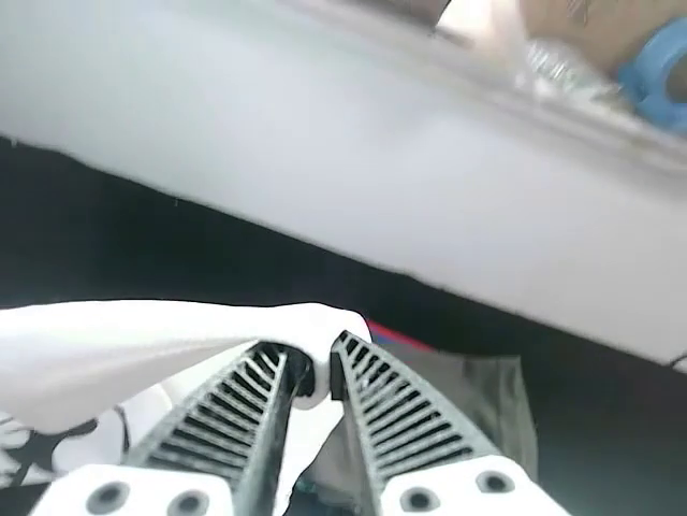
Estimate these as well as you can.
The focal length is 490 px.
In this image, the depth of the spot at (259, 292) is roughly 506mm.
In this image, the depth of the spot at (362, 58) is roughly 451mm.
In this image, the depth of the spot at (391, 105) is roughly 474mm.
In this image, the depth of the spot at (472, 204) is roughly 529mm.
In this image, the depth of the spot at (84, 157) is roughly 573mm.
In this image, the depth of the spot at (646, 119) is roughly 455mm.
